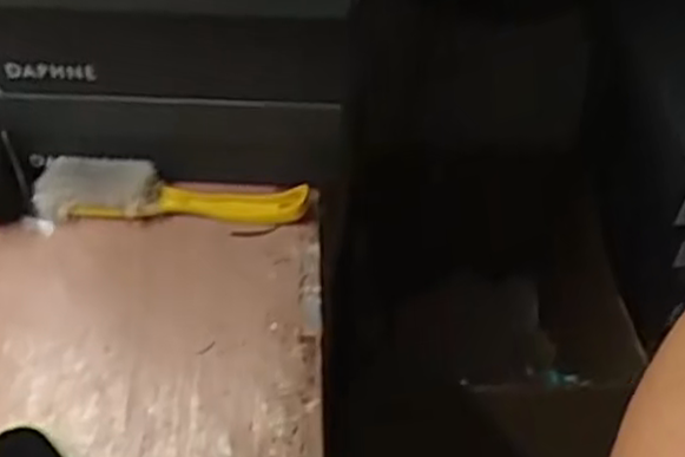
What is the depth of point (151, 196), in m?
0.71
